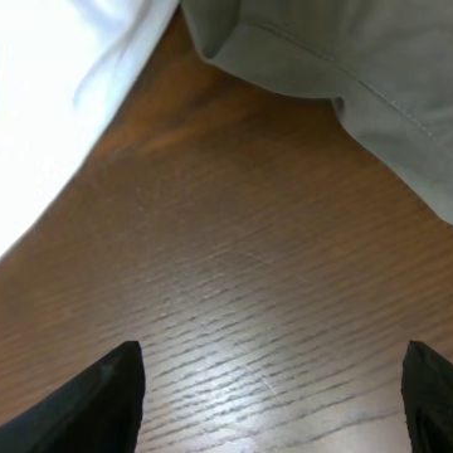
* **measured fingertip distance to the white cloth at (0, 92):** 17.9 cm
